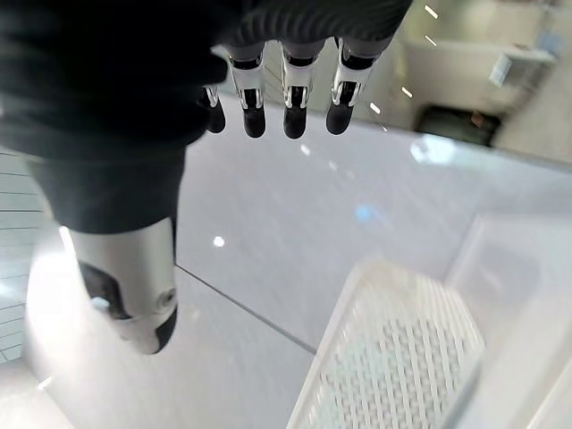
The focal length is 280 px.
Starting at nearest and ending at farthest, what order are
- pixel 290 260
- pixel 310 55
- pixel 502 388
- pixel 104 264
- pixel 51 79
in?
pixel 51 79 < pixel 104 264 < pixel 310 55 < pixel 502 388 < pixel 290 260

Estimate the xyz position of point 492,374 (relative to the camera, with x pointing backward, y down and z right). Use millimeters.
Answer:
(-260, 135, 204)

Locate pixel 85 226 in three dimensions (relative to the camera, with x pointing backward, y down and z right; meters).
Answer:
(-0.063, 0.000, -0.041)

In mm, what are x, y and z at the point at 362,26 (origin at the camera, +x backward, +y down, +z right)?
(-81, -58, 26)

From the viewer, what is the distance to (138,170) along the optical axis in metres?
0.062

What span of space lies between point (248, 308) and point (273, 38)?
61.9 cm

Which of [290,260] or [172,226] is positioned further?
[290,260]

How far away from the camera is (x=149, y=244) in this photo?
0.238 feet

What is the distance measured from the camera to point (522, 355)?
22.4cm

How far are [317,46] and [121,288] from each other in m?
0.096

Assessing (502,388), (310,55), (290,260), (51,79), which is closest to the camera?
(51,79)

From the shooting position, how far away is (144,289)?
73 millimetres

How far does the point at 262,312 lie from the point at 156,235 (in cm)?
58.4

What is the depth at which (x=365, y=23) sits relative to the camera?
0.263 feet

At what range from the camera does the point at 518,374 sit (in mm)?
216

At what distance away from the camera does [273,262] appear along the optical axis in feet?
2.015

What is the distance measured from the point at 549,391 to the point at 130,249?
265 mm

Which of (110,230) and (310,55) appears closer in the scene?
(110,230)

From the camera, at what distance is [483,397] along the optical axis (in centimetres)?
25.7

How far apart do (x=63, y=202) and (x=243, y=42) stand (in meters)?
0.063

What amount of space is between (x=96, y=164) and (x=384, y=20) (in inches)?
3.30

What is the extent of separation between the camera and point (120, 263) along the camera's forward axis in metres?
0.068
